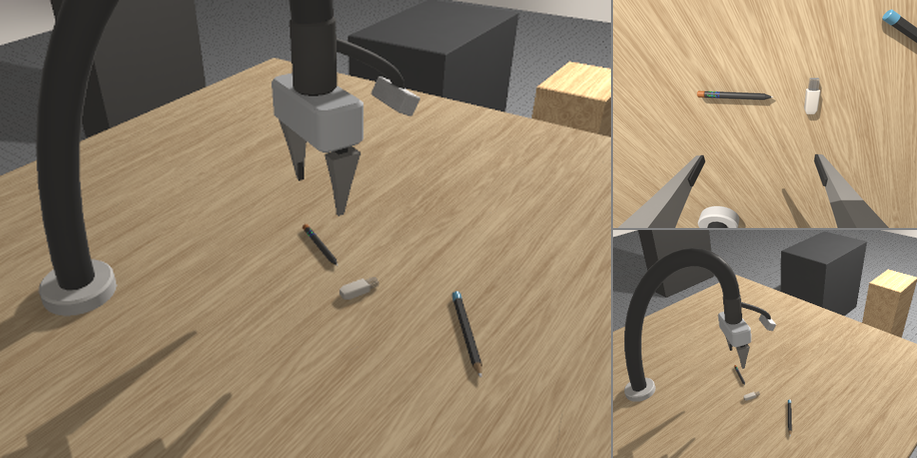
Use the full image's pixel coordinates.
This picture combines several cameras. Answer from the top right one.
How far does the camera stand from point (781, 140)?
0.816ft

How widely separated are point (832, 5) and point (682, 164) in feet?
1.069

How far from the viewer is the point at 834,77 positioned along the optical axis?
0.653 feet

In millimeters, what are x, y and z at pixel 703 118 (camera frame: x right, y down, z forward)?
(-95, 6, 231)

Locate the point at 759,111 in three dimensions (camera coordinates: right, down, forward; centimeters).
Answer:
(-0.9, -0.4, 22.4)

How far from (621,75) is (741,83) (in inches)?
6.29

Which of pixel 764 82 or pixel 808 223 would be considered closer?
pixel 764 82

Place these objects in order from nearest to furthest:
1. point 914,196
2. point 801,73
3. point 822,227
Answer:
1. point 801,73
2. point 914,196
3. point 822,227

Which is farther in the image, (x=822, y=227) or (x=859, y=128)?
(x=822, y=227)

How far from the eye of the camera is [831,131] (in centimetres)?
23.8

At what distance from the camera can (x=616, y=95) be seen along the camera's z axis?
8.51 inches

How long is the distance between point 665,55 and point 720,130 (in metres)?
0.124

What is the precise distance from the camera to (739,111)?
225 millimetres

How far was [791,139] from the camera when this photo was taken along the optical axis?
0.810ft

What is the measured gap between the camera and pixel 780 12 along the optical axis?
0.167 meters

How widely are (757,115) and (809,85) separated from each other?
0.279 feet

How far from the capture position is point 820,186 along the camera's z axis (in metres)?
0.299
